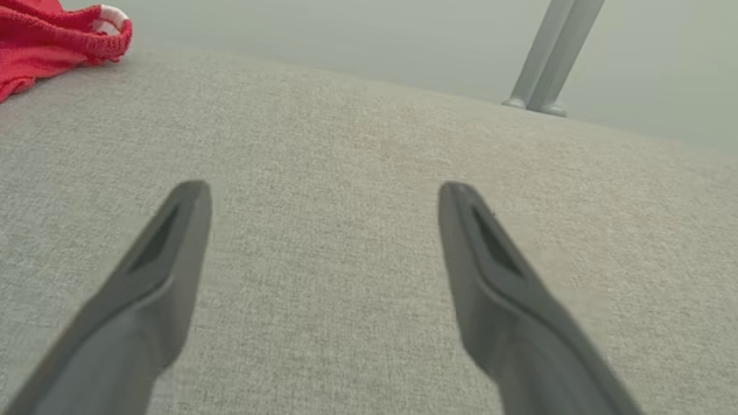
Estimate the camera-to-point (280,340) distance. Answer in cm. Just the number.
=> 24
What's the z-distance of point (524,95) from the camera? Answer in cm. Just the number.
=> 83
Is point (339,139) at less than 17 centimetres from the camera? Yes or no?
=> No
